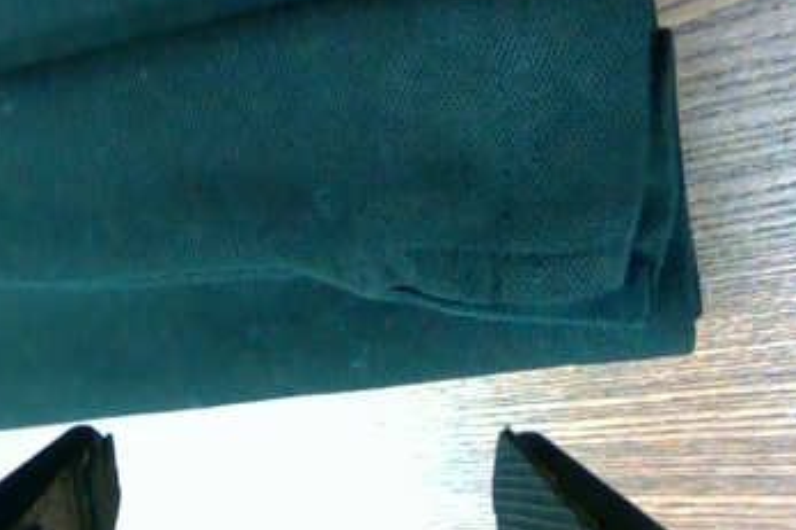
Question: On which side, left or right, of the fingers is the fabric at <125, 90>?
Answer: left

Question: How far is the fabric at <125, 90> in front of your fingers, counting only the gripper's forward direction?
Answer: about 71 millimeters

